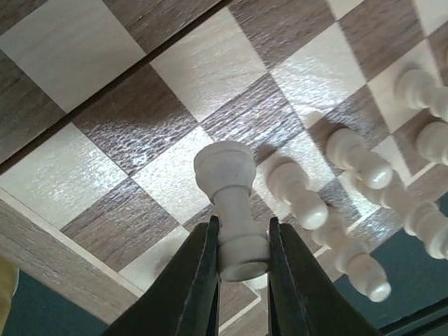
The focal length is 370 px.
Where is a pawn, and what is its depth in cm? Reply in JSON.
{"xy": [289, 182], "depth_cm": 13.8}
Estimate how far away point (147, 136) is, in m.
0.124
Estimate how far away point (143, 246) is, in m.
0.140
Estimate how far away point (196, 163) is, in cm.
9.6
